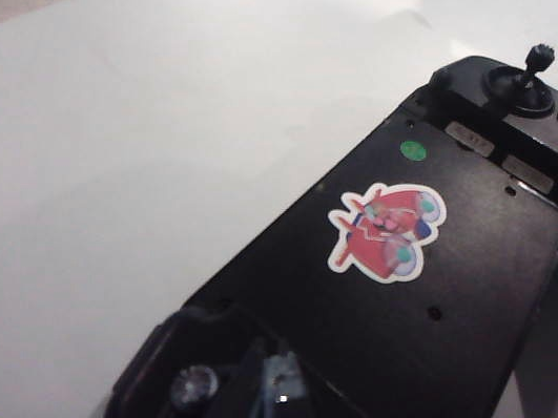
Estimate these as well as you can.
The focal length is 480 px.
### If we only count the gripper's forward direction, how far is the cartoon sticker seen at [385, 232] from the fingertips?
6.0 cm

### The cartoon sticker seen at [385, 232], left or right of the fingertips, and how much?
3.1 cm to the right

